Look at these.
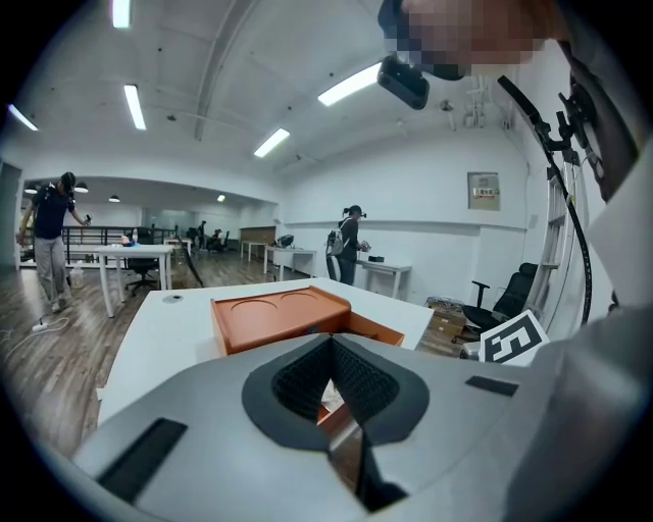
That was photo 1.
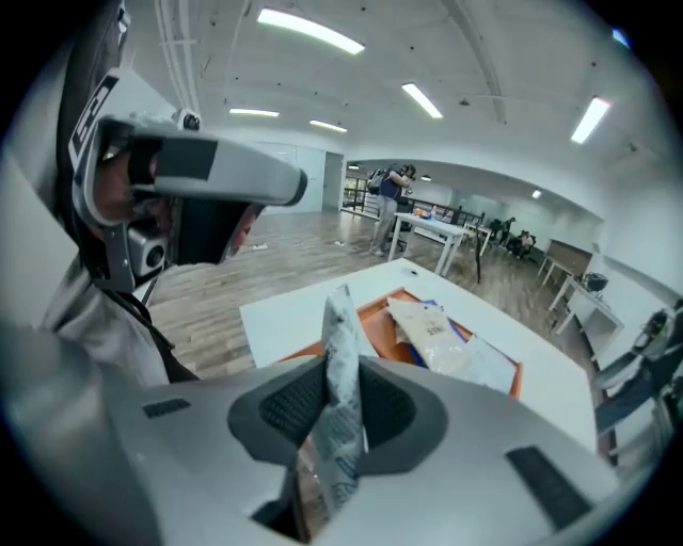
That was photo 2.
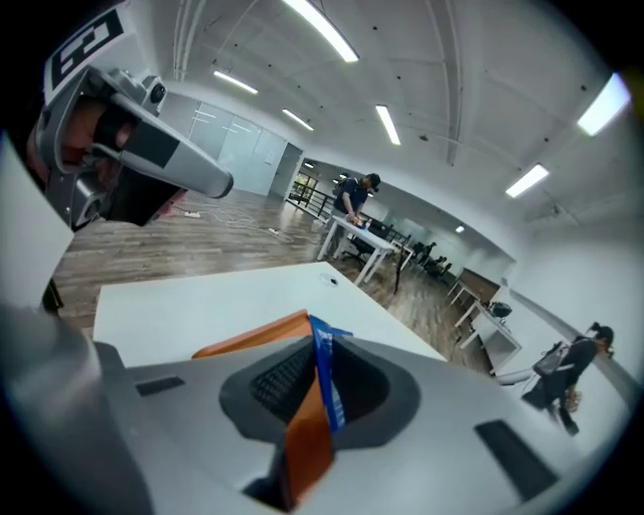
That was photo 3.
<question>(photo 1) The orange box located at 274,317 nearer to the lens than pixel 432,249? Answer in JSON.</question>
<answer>{"answer": true}</answer>
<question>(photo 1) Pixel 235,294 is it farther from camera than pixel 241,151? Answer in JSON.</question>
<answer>{"answer": false}</answer>
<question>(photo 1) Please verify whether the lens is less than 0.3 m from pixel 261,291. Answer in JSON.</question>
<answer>{"answer": false}</answer>
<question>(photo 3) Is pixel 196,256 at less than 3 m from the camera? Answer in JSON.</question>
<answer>{"answer": true}</answer>
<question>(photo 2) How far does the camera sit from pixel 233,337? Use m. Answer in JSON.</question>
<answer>{"answer_m": 1.04}</answer>
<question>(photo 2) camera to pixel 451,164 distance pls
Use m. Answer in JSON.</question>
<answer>{"answer_m": 3.10}</answer>
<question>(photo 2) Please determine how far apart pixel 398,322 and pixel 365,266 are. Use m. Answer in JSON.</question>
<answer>{"answer_m": 2.14}</answer>
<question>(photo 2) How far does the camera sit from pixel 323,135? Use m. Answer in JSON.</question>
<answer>{"answer_m": 4.55}</answer>
